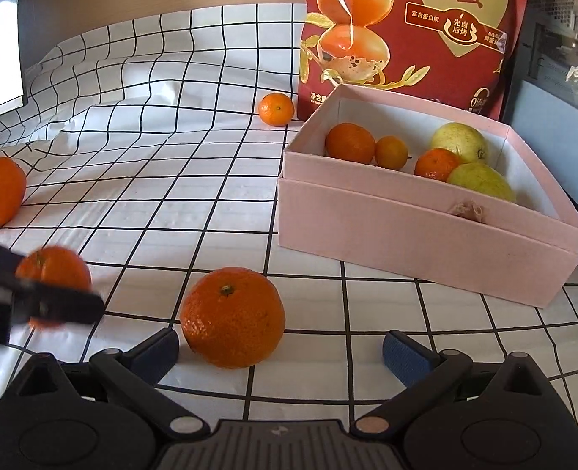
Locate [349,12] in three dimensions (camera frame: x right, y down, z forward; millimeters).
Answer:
(67, -245, 278)

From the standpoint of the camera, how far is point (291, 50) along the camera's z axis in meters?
0.390

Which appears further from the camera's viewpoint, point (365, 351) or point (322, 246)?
point (322, 246)

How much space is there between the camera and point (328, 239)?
0.194 metres

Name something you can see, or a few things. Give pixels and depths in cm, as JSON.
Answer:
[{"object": "small mandarin", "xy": [276, 109], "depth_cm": 36.2}, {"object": "larger mandarin", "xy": [233, 317], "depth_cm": 12.3}, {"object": "red snack bag", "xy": [412, 37], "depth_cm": 26.8}, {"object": "pink box", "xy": [424, 235], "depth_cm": 16.9}, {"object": "checked cloth", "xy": [175, 185], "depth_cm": 27.5}]

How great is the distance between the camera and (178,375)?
0.137 meters

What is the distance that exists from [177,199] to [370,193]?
16.5 centimetres

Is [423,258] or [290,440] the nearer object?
[290,440]

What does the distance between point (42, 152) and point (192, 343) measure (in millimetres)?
413

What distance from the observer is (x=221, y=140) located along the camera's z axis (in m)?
0.352

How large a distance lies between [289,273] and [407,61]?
0.264m

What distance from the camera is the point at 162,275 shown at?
0.189 metres

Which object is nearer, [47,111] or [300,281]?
[300,281]

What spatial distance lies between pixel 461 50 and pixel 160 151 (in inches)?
14.02

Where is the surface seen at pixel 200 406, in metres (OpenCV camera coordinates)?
(-0.041, 0.079, 0.126)

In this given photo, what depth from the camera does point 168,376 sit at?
136 mm

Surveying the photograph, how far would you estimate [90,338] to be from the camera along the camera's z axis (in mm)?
148

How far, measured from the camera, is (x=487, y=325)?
16.1 centimetres
